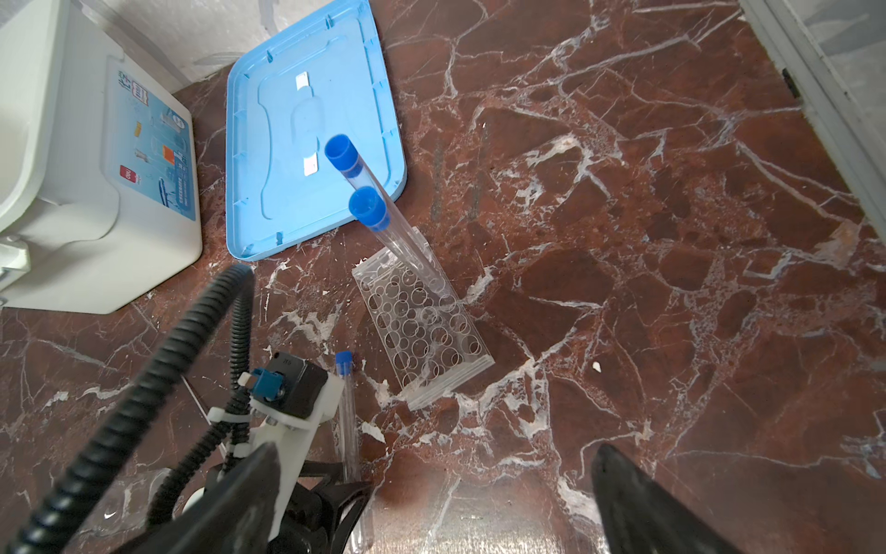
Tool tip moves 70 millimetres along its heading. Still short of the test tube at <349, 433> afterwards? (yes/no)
Yes
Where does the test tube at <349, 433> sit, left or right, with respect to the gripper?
Left
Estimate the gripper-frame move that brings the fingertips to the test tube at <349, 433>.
Left: 75 millimetres, down: 169 millimetres, forward: 142 millimetres
